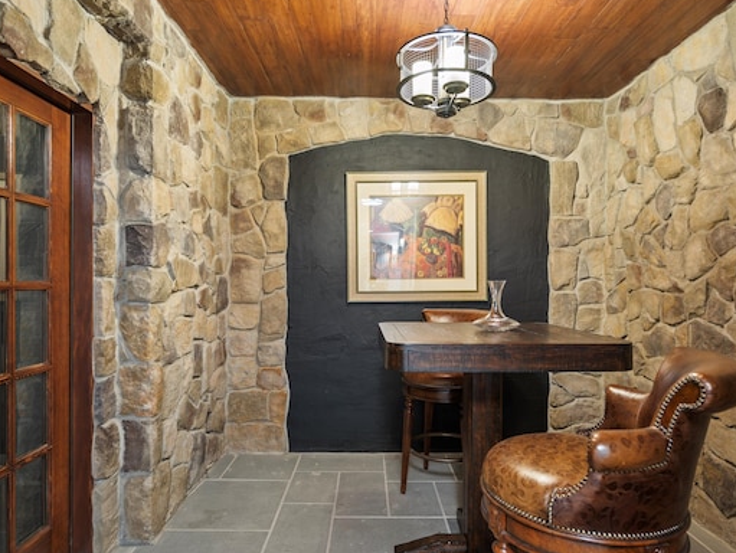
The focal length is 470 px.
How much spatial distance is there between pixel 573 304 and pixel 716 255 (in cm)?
105

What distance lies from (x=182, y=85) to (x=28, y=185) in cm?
96

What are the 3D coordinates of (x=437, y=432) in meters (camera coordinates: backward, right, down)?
(-2.93, 0.43, 0.97)

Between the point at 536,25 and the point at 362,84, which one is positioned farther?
the point at 362,84

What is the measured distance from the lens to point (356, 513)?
7.44 feet

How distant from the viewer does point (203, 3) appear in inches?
80.6

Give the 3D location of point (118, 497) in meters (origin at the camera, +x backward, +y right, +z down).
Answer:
(-1.98, -1.03, 0.92)

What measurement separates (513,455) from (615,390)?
478 millimetres

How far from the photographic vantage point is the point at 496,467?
4.28 ft

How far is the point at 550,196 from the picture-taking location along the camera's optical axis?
3.14 meters

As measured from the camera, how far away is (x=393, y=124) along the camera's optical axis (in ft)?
10.2

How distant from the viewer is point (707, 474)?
2154mm

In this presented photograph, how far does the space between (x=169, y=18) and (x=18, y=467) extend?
1918mm

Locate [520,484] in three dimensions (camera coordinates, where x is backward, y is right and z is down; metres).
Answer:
(-1.21, 0.39, 0.53)

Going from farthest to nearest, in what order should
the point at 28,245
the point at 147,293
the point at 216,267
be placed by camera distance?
the point at 216,267 → the point at 147,293 → the point at 28,245

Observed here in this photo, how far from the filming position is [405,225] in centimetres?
308

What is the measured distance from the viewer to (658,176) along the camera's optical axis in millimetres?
2591

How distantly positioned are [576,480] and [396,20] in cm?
201

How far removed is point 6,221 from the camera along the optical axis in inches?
60.6

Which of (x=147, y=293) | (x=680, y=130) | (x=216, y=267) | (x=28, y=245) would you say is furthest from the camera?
(x=216, y=267)

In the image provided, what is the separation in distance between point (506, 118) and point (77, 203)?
254 cm

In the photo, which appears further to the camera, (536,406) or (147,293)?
(536,406)

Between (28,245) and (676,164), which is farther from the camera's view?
(676,164)
